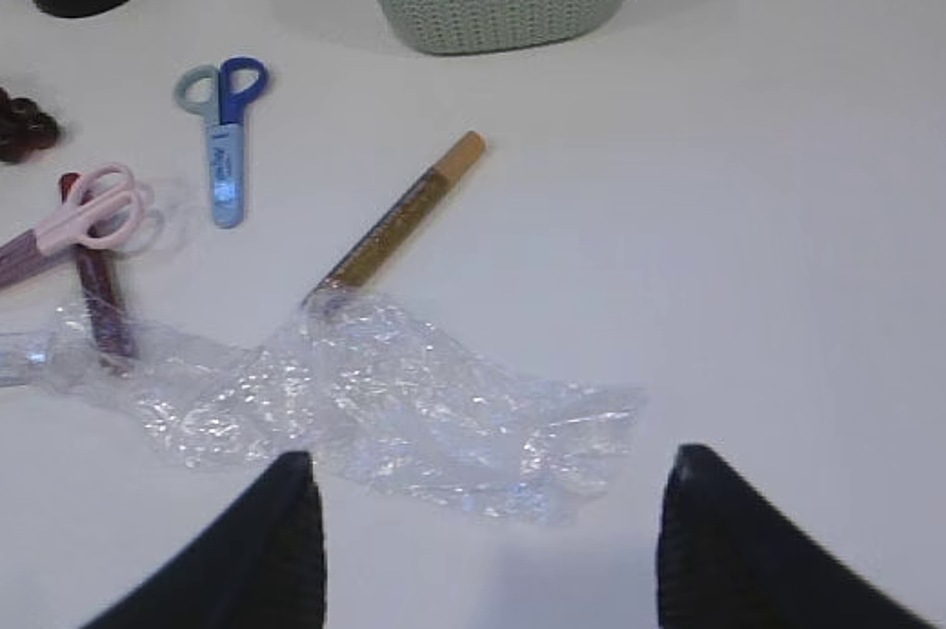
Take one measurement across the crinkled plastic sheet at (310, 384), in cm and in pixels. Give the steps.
Physical size: about 26.8 cm
Opposite edges: (52, 344), (630, 435)
Size in the image = sqrt((630 - 52)^2 + (435 - 344)^2) = 585 px
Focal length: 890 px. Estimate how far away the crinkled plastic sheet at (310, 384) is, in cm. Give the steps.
Depth = focal length * physical size / size in the image = 890 * 26.8 / 585 = 40.8 cm
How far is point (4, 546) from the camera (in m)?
0.367
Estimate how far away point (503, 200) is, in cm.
44.6
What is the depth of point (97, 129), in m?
0.504
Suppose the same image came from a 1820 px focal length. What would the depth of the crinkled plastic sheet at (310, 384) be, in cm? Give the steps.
Depth = focal length * physical size / size in the image = 1820 * 26.8 / 585 = 83.4 cm
